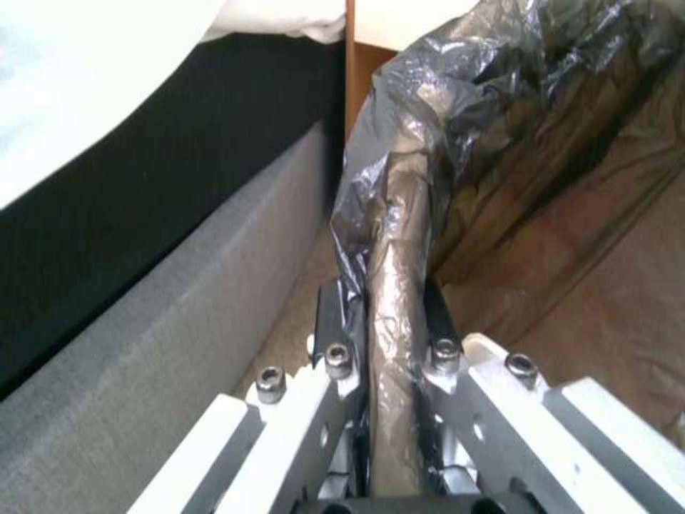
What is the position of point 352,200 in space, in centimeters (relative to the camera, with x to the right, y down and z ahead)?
(0.4, -1.5, 11.9)

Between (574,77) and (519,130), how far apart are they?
0.03 metres

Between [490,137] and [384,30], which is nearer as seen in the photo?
[490,137]

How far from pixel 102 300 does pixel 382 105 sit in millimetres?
305

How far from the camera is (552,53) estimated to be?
0.13m

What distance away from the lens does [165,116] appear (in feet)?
1.02

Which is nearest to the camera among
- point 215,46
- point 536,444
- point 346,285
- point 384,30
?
point 536,444

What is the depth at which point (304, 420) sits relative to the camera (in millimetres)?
80

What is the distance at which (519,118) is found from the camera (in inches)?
5.31

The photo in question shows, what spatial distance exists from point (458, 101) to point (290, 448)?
0.10 m

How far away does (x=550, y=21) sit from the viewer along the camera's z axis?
0.13m

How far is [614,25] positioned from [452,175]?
0.267 feet

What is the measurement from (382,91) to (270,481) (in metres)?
0.10

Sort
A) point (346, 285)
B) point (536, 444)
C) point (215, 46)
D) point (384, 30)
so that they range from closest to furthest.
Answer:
point (536, 444) → point (346, 285) → point (215, 46) → point (384, 30)

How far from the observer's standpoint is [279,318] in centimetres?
57.0

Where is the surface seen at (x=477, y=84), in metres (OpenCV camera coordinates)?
(0.048, -0.046, 0.121)

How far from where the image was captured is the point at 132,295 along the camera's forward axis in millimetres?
333

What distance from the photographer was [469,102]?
0.12 metres

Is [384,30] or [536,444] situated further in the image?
[384,30]

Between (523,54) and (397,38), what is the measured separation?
375 millimetres

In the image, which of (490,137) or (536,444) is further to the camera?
(490,137)

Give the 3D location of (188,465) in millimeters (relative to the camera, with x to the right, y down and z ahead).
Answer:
(-33, 33, 74)

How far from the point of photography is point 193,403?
43.3 cm
